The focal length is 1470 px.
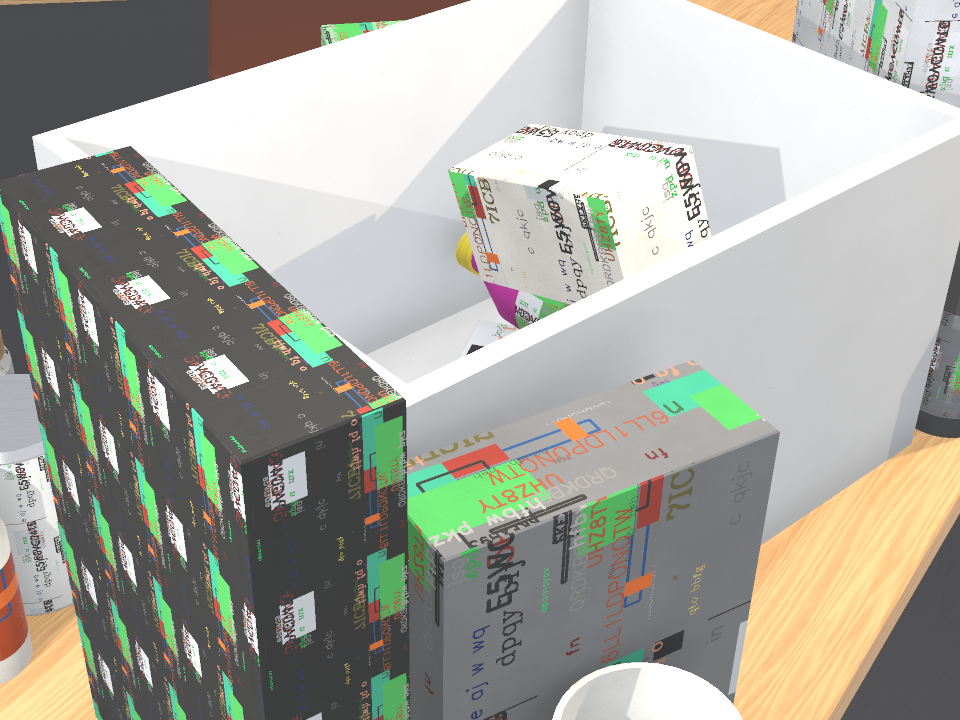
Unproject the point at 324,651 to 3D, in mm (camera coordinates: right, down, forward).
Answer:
(-51, 95, 482)

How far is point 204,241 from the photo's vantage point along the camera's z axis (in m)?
0.519

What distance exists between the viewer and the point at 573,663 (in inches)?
23.59

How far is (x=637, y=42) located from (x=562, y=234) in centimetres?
19.6

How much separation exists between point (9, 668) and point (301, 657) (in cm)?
32.1

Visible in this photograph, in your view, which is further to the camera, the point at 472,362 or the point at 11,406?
the point at 11,406

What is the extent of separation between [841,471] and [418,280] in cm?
30.1

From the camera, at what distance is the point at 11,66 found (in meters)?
3.304

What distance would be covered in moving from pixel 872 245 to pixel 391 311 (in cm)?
33.7

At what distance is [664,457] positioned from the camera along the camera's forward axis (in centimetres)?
57.5

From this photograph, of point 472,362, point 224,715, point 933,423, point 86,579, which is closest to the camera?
point 224,715

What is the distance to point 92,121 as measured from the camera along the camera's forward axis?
0.765 meters

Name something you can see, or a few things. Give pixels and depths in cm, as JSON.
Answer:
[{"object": "box", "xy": [577, 209], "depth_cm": 79.2}]

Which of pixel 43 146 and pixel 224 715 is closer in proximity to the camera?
pixel 224 715

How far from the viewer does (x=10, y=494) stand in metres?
0.725

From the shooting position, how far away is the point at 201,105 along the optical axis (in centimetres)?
79.6

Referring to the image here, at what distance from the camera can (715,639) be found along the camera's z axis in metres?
0.646

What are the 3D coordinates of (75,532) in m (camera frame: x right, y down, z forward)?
(-0.172, 0.073, 0.627)
